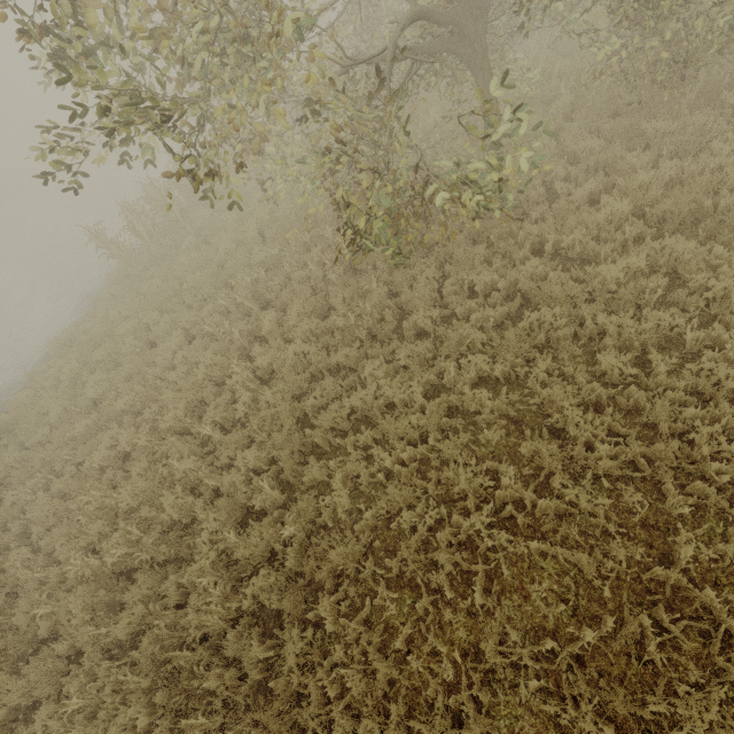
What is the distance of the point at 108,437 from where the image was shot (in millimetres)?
8148

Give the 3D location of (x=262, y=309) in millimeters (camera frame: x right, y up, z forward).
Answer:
(-2750, 1518, 9617)

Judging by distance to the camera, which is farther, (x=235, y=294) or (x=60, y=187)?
(x=60, y=187)

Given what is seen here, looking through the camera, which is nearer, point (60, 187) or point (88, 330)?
point (88, 330)

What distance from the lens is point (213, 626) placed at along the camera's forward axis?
4746mm

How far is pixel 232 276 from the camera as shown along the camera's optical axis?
34.4ft

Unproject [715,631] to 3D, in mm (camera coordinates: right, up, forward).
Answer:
(3355, -2548, 3537)

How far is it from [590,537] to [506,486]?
1.03 m

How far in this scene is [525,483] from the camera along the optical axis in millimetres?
4895

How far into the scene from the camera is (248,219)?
11.9 meters

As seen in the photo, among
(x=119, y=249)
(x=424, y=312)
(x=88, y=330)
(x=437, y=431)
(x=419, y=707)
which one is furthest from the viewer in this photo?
(x=119, y=249)

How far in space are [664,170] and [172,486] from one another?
1070 centimetres

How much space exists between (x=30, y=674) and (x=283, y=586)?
4.03 m

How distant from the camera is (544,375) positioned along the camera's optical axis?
5.13 meters

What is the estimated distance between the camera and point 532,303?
248 inches

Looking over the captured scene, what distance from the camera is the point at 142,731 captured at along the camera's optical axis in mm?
4801

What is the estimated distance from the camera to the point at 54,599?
6.31m

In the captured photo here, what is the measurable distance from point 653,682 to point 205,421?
7.12 m

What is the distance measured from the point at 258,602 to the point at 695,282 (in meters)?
7.86

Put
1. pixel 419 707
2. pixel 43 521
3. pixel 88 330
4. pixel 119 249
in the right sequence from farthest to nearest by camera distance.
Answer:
1. pixel 119 249
2. pixel 88 330
3. pixel 43 521
4. pixel 419 707

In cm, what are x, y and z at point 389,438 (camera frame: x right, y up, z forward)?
(35, -113, 577)

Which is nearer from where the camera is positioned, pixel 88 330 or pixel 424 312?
pixel 424 312
